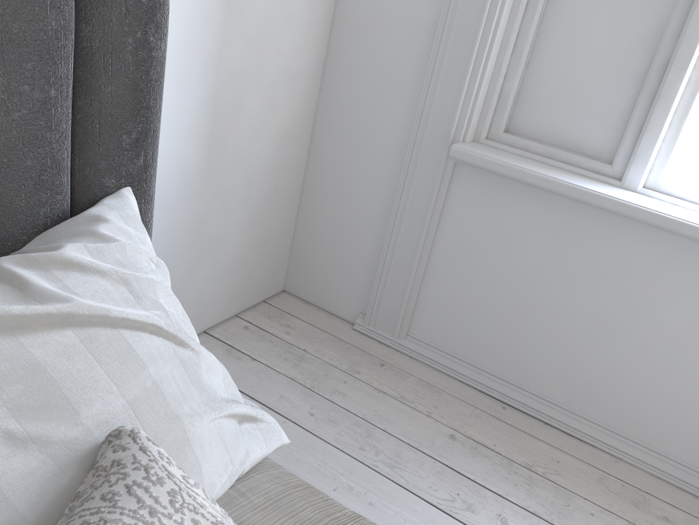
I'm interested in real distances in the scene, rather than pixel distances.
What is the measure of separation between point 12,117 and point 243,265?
152 centimetres

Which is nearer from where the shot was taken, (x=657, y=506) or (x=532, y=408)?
(x=657, y=506)

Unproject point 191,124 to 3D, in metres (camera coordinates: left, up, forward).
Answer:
(0.45, 0.39, 1.73)

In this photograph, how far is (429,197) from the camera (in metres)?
2.11

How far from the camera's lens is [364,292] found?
93.6 inches

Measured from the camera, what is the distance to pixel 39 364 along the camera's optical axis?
67cm

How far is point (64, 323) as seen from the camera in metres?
0.70

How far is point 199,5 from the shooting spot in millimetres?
1592

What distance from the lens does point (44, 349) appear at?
676 millimetres

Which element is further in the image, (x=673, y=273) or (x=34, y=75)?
(x=673, y=273)

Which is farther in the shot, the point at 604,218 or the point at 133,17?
the point at 604,218

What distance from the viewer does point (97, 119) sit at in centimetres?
84

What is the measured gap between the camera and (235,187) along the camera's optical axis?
2022mm

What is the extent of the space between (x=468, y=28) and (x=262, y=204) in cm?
91

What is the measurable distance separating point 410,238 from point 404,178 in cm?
22

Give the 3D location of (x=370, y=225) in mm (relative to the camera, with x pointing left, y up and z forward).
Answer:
(-79, 130, 2284)

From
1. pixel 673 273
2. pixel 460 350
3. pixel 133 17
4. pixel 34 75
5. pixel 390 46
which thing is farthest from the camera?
pixel 460 350

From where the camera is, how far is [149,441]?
0.65m

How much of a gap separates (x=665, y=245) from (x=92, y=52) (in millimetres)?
1634

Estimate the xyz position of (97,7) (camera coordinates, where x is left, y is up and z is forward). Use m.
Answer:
(0.33, 0.33, 0.78)

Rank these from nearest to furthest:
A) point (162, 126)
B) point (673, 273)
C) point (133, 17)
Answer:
point (133, 17), point (162, 126), point (673, 273)

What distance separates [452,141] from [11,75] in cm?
152

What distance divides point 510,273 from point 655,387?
1.86 feet
